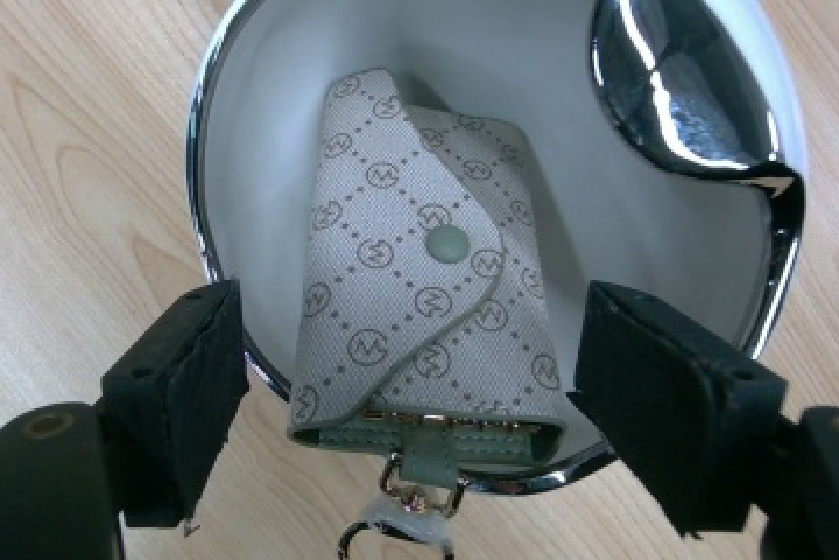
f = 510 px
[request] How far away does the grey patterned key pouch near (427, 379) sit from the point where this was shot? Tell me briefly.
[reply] Looking through the camera, the grey patterned key pouch near (427, 379) is about 0.112 m away.
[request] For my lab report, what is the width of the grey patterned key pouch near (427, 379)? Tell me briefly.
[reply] The grey patterned key pouch near (427, 379) is approximately 0.060 m in width.
